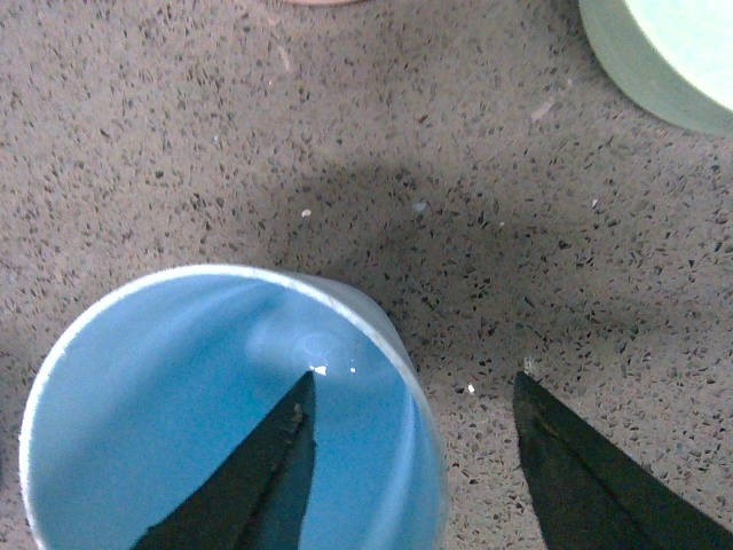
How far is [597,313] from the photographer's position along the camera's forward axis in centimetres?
14.7

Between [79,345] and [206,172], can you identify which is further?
[206,172]

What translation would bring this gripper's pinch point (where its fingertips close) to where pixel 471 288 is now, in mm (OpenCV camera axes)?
(26, -20, 50)

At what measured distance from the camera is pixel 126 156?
159 millimetres

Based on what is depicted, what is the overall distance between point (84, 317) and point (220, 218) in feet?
0.274

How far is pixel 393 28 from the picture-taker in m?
0.146

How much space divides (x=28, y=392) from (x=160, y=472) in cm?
10.3

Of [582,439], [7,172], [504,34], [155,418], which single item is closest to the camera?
[582,439]

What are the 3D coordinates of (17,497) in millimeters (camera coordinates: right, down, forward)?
(-136, 85, 176)

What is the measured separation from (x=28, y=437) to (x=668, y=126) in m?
0.181

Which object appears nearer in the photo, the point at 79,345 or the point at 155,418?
the point at 79,345

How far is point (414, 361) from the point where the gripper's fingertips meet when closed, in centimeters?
5.5

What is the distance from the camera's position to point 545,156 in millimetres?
145

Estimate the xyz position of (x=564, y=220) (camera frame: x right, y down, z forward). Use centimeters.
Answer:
(6.3, -1.9, 14.6)

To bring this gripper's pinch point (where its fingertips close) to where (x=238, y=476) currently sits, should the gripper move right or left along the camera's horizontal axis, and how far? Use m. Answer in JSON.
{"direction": "left", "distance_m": 0.027}

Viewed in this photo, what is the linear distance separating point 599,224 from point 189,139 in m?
0.139

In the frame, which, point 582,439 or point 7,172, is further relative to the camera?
point 7,172

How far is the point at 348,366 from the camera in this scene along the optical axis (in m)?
0.156

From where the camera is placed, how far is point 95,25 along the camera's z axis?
0.156 m

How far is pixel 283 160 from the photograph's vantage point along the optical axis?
0.153 meters

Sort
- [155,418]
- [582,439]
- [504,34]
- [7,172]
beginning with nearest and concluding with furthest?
[582,439] → [155,418] → [504,34] → [7,172]

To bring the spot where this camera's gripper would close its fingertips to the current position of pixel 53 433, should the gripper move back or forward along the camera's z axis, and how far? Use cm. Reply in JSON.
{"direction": "back", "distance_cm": 1.8}

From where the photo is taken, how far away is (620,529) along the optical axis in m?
0.064

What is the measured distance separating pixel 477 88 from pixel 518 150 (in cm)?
2.4

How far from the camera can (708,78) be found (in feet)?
0.327

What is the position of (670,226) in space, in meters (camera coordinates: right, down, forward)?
(0.096, -0.017, 0.143)

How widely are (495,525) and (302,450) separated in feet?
0.344
